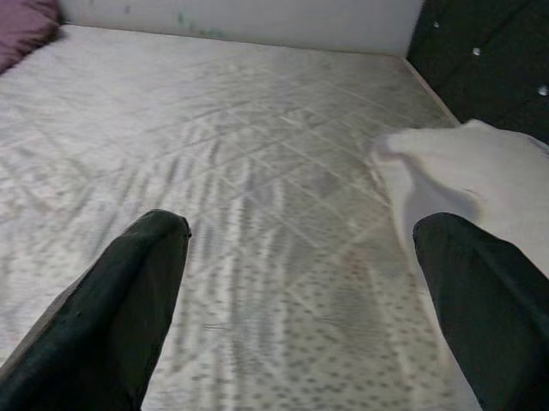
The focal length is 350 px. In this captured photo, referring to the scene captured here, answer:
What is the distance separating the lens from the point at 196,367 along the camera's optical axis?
398mm

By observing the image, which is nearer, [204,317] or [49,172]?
[204,317]

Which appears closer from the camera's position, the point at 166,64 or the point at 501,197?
the point at 501,197

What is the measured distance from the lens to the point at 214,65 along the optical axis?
3.539ft

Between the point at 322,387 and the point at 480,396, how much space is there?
36.5 cm

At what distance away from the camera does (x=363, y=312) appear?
48.1 centimetres

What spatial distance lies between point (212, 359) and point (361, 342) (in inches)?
7.38

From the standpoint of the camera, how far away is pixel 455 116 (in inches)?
37.70

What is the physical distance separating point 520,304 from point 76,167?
2.383 ft

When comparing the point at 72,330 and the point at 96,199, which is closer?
the point at 72,330

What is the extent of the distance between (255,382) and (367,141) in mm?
600

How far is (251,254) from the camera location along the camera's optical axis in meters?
0.532

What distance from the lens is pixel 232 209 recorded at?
0.603m

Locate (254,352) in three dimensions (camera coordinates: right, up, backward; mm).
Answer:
(-26, -179, -418)

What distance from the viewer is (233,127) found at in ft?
2.665

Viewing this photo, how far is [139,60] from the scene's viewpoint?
105.1 cm

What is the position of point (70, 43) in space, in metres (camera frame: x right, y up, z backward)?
(-0.651, 0.506, -1.101)

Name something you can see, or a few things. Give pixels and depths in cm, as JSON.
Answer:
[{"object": "pillow", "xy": [462, 171], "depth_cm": 49.7}]
